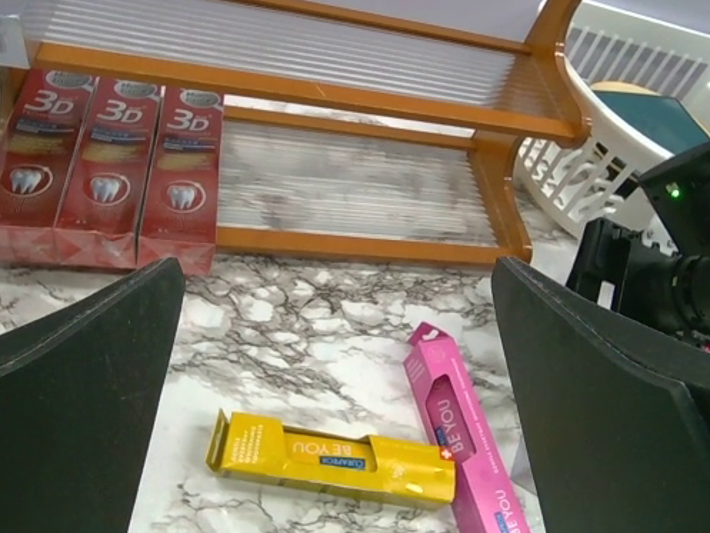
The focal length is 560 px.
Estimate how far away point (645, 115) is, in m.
0.708
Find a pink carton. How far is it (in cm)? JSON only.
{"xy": [486, 505], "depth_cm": 37.5}
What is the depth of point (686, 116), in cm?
73.7
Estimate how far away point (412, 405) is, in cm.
45.0
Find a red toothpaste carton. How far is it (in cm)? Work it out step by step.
Pixel: (102, 205)
Edge pixels: (74, 168), (144, 179)
Size in pixels = sqrt((144 - 74)^2 + (179 - 168)^2) = 71 px
Real size: about 5.4 cm
Depth = focal length * real size / size in pixels = 560 * 5.4 / 71 = 42.6 cm
